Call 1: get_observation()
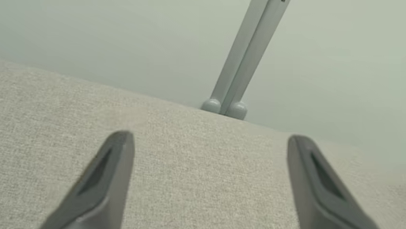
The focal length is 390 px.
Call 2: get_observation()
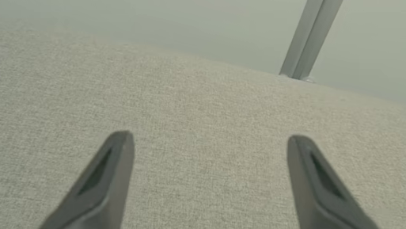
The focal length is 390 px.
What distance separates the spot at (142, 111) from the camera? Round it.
about 13 inches
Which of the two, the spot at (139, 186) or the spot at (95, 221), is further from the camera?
the spot at (139, 186)
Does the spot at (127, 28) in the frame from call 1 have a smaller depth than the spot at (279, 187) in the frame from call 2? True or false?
false
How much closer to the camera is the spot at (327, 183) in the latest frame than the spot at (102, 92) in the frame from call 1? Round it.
11 inches
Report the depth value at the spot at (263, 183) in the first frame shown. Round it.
about 13 inches
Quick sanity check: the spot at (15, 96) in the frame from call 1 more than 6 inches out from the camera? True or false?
true
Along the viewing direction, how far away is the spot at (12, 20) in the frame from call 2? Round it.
about 16 inches
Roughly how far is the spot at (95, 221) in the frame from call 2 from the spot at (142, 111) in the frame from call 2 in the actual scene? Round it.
about 10 inches
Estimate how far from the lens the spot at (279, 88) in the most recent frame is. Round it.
about 17 inches
